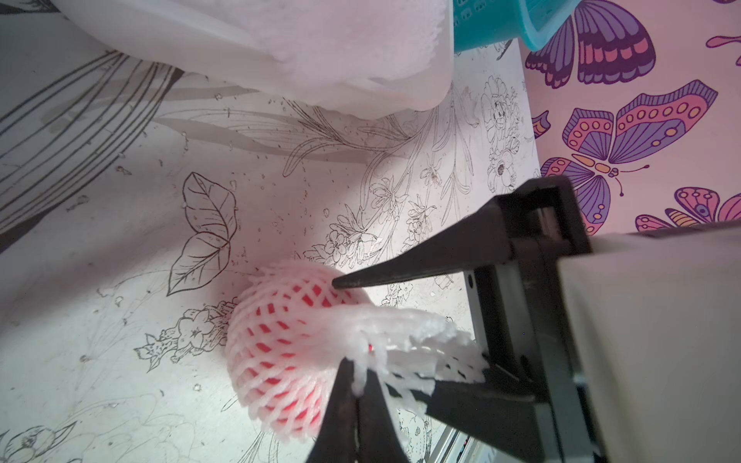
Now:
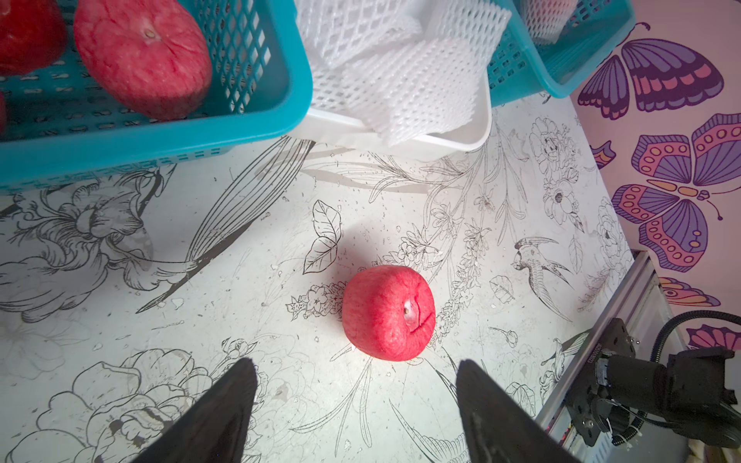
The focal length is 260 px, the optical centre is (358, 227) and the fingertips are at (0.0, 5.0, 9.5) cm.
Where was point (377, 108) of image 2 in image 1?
[284, 18]
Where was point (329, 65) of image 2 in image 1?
out of view
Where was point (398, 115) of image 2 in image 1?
[317, 36]
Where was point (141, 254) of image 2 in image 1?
out of view
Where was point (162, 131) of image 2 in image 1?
out of view
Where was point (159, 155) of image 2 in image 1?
out of view
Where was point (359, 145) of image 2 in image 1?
[256, 81]
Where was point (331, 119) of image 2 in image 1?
[189, 23]
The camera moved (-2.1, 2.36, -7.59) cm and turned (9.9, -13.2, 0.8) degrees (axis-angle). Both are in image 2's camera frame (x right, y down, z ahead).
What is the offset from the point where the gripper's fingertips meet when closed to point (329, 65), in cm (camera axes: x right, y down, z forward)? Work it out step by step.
Same point in image 1: out of view, so can't triangulate
Estimated depth ≈ 19.9 cm
Right of the camera ≈ -2.2 cm
Down from the camera ≈ -11.6 cm
From the fingertips = (right, down, depth) − fingertips = (-2.2, -11.6, 19.9) − (0.0, 5.0, 9.5) = (-2.2, -16.6, 10.4) cm
Between the fingers? no
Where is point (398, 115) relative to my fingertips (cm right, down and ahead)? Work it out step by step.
Same point in image 1: (317, 36)
Lens distortion: small
Corrected for the turn = (317, 36) rotated by (-9.9, 13.2, -0.8) degrees = (376, 100)
Shift in x = 376 − 398 = -22 px
Pixels from centre = 376 − 358 = 18 px
Depth = (focal length × move right − pixels from centre × move ahead) / shift = (260 × (-2.1) − 18 × (-7.59)) / (-22) = (-546 − (-136.62)) / (-22) = -409.38 / (-22) = 18.6 cm
Right of the camera ≈ 2.9 cm
Down from the camera ≈ -7.5 cm
From the fingertips = (right, down, depth) − fingertips = (2.9, -7.5, 18.6) − (0.0, 5.0, 9.5) = (2.9, -12.5, 9.1) cm
Between the fingers? no
